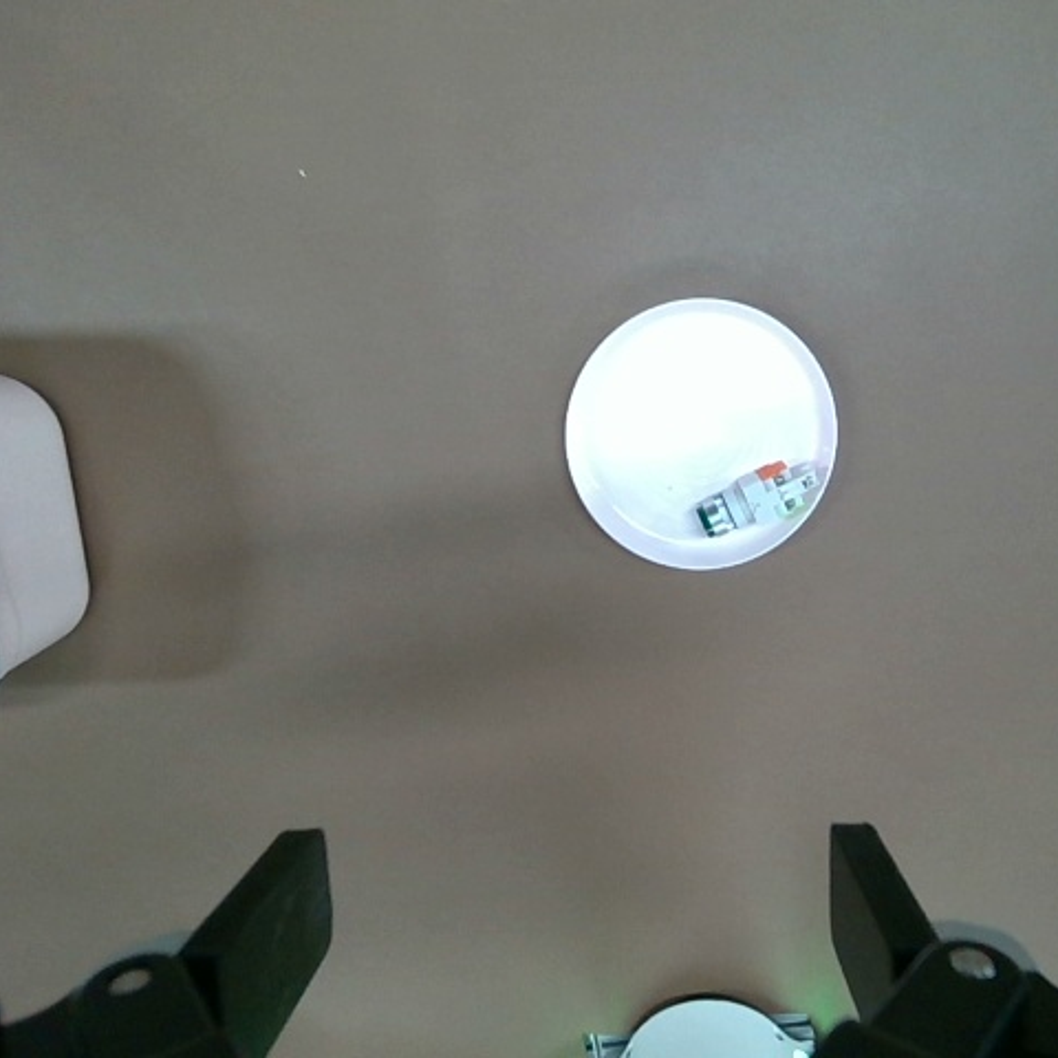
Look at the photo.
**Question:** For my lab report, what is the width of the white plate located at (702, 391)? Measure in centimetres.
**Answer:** ~18.4 cm

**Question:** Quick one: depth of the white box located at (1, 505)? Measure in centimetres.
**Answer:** ~51.9 cm

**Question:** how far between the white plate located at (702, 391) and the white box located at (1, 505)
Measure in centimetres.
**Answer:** ~44.8 cm

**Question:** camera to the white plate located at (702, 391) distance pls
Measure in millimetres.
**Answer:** ~588 mm

